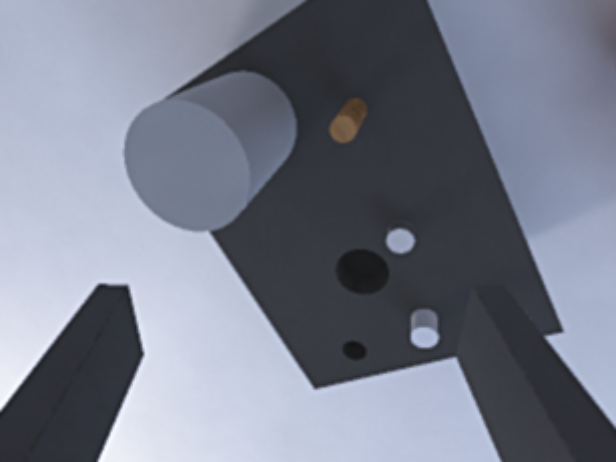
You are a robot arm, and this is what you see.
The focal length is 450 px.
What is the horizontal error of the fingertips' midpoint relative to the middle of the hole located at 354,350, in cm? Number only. 7.2
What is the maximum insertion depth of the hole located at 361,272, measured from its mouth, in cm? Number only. 1.6
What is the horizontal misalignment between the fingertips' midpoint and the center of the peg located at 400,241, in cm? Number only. 2.4
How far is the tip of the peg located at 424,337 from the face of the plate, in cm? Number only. 1.2
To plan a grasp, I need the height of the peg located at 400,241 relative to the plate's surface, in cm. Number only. 0.8
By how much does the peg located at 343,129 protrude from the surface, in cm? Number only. 2.6
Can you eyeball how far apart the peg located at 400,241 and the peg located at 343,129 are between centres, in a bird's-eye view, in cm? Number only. 4.9
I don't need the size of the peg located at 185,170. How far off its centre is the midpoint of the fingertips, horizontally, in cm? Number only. 4.7
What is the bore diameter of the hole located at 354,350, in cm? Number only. 1.1
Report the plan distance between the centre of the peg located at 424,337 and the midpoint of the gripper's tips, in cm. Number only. 6.0
